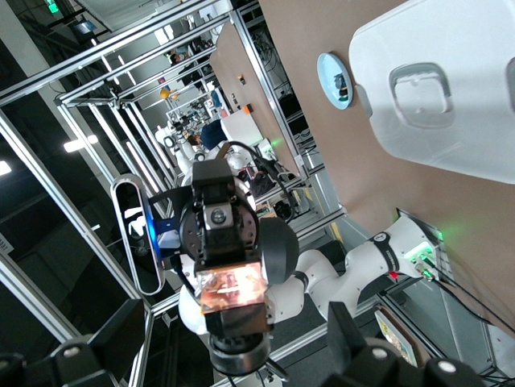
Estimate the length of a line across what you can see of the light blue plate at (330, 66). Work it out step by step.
True size ≈ 18.0 cm
Edge pixels: (322, 54), (348, 106)
Apparent size = sqrt((348 - 322)^2 + (106 - 54)^2) = 58 px
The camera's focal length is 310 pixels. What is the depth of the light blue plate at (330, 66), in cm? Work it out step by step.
Distance from the camera = focal length * true size / apparent size = 310 * 18.0 / 58 = 96.2 cm
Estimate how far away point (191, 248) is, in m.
0.32
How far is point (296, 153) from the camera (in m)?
2.32
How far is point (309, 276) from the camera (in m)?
0.92
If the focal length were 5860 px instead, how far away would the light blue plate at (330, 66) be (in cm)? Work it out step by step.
Distance from the camera = focal length * true size / apparent size = 5860 * 18.0 / 58 = 1818.6 cm
